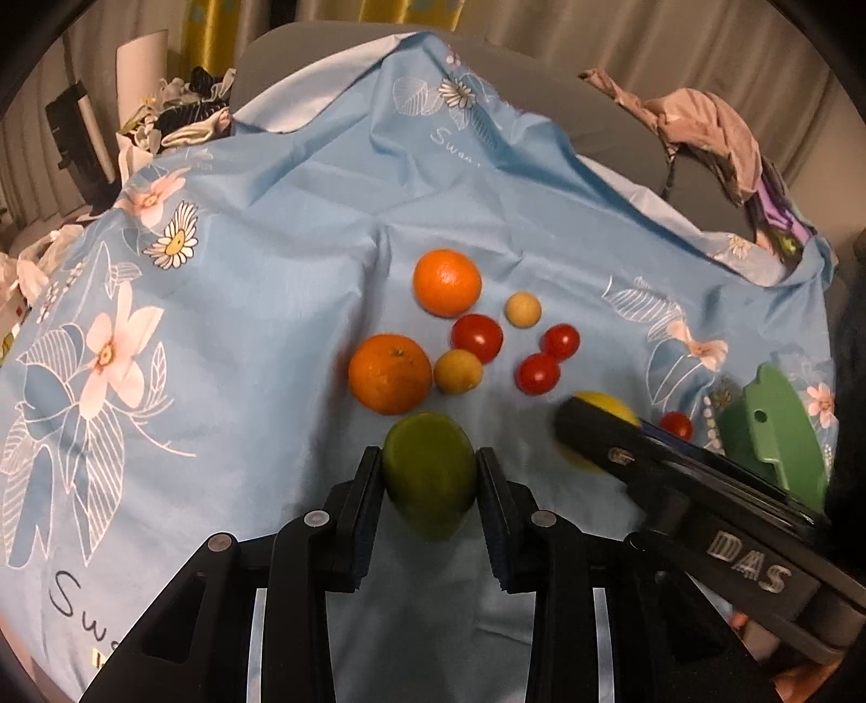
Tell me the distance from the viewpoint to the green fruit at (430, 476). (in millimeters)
99 millimeters
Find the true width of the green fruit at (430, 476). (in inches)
1.2 inches
